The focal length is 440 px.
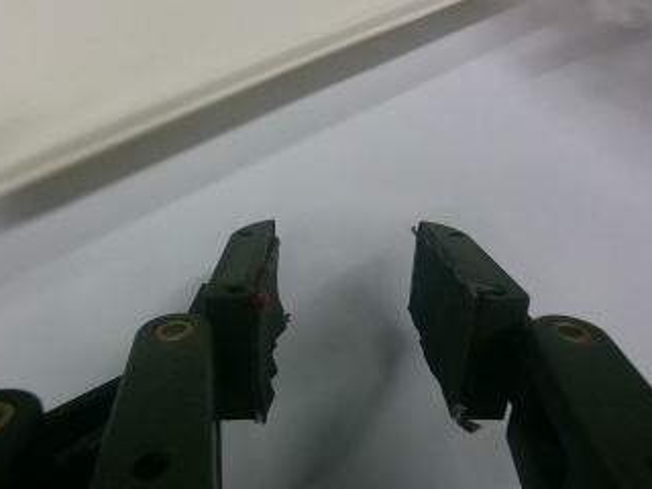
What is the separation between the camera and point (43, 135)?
161 mm

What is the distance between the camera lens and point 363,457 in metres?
0.120

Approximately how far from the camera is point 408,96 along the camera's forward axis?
0.595 ft

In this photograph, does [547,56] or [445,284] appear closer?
[445,284]

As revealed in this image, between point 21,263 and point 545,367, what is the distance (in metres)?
0.149

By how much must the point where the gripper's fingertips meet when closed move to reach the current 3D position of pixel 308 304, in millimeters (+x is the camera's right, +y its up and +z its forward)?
(-10, -11, 24)

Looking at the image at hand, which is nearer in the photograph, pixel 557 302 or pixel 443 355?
pixel 443 355

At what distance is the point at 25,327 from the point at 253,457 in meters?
0.079

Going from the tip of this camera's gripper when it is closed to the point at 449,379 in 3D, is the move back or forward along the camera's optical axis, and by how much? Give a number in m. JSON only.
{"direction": "back", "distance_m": 0.030}

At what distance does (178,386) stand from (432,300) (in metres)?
0.055

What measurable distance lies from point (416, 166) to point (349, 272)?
0.165 ft

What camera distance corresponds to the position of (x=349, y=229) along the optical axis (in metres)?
0.151

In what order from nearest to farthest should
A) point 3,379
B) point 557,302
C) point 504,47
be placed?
point 3,379
point 557,302
point 504,47

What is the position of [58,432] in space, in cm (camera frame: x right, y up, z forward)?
(-3.9, -2.8, 6.3)

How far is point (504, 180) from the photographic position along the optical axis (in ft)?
0.536

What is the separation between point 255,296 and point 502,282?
0.043 meters

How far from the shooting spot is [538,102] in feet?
0.601

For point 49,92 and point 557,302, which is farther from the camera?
point 49,92

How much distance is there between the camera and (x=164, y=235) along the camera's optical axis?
0.478ft

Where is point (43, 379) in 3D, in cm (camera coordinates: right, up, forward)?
(-8.1, -3.9, 12.2)

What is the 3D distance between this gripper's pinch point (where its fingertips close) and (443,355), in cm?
3.5

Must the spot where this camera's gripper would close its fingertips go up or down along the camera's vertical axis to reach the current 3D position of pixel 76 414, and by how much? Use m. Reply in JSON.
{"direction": "down", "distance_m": 0.018}

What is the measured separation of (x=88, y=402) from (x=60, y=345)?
0.074 meters

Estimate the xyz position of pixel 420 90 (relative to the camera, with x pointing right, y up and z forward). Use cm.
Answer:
(3.9, 6.3, 18.3)

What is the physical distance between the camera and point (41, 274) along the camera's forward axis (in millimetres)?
136

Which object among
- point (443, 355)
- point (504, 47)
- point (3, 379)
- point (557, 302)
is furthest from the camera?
point (504, 47)

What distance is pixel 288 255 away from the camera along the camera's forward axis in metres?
0.145
